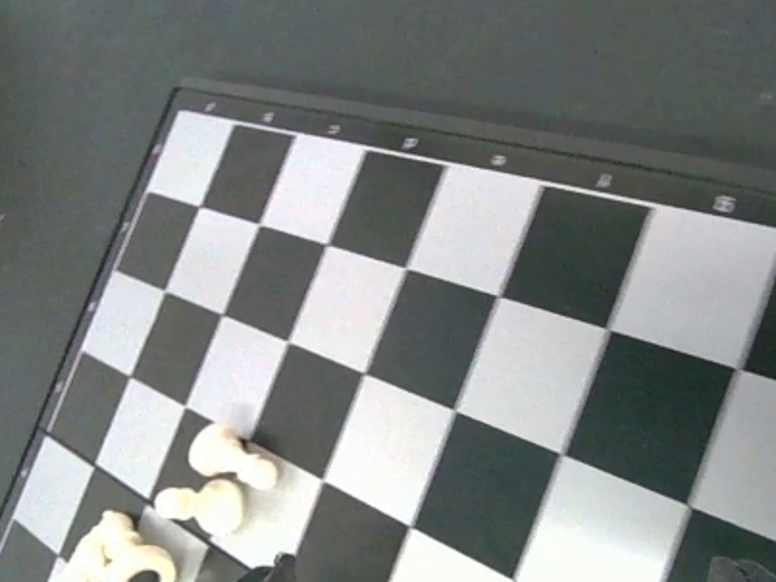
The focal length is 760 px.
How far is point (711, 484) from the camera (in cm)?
16.1
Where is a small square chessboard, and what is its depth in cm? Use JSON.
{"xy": [547, 369], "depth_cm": 18.4}
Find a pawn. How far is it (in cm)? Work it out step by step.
Pixel: (216, 503)
Edges: (156, 507), (243, 507)
Apparent size = 243 - 156 = 87 px
Actual size ~ 2.3 cm
Depth = focal length * actual size / apparent size = 760 * 2.3 / 87 = 20.1 cm
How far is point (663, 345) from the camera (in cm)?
17.3
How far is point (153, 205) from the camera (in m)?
0.273
